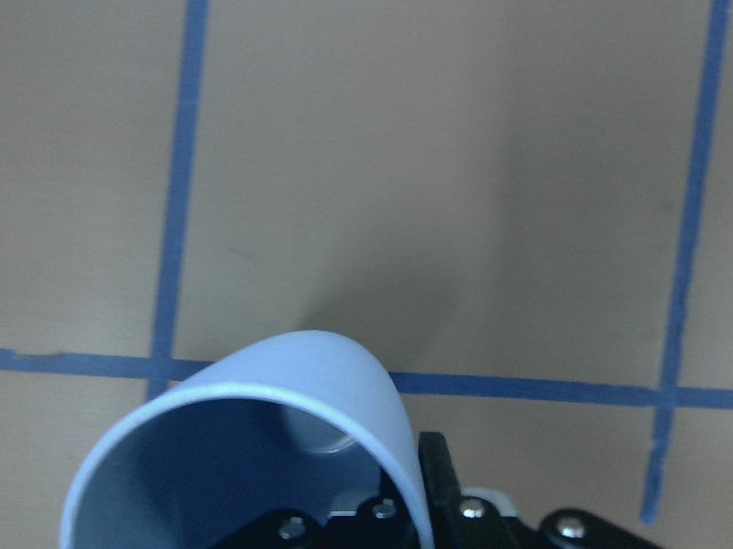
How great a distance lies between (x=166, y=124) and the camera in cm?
23.6

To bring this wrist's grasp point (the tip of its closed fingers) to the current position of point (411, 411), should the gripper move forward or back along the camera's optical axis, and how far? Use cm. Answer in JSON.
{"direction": "forward", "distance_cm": 8.8}

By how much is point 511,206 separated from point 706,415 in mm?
141

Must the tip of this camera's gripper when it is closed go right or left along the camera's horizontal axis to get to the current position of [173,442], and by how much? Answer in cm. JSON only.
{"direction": "left", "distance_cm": 6.8}

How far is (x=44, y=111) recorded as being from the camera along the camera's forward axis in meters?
0.232

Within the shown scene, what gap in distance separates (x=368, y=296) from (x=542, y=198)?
0.093m

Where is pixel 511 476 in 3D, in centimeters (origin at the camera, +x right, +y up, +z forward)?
(6.8, -9.5, 25.3)

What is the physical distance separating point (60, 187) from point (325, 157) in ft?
0.387

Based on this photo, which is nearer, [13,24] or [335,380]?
[335,380]

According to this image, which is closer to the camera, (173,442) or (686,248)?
(173,442)

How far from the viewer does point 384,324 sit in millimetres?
246

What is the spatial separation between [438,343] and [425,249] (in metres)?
0.044

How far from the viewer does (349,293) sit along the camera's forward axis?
24.5 cm

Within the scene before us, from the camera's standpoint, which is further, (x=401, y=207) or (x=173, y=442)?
(x=401, y=207)

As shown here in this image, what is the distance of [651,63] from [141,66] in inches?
9.19

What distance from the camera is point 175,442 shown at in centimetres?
15.3

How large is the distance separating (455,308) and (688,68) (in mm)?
159

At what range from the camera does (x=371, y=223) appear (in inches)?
9.60

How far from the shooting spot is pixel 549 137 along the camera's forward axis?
24.7cm

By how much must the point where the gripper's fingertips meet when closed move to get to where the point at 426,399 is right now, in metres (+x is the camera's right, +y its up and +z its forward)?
(0.014, 0.000, 0.089)

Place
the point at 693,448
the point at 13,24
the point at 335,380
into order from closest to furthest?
the point at 335,380 → the point at 13,24 → the point at 693,448

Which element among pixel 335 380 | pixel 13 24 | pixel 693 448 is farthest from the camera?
pixel 693 448

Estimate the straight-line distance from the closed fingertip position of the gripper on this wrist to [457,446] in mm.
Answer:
98

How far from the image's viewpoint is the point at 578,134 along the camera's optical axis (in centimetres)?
24.8

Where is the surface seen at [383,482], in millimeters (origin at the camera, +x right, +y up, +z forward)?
(3, -50, 129)

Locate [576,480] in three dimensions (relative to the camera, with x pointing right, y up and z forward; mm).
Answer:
(100, -99, 255)

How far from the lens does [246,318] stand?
0.242 meters
